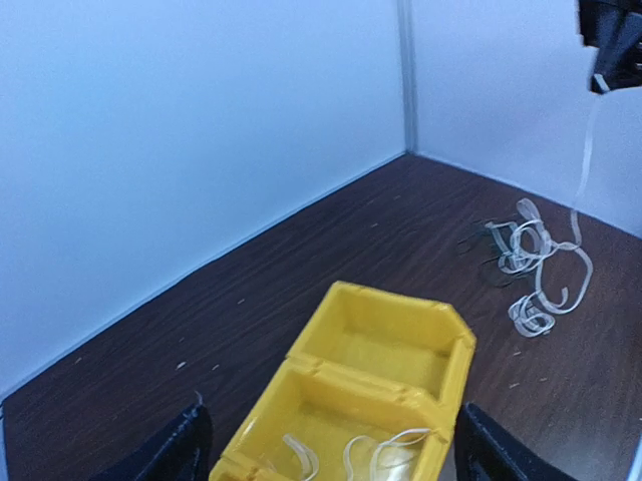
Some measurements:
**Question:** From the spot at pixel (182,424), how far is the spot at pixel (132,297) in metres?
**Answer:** ~0.563 m

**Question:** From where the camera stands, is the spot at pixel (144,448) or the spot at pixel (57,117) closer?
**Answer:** The spot at pixel (144,448)

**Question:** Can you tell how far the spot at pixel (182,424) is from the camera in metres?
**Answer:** ~0.076 m

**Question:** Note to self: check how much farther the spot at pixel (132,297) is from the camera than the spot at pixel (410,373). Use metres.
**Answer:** ~0.164 m

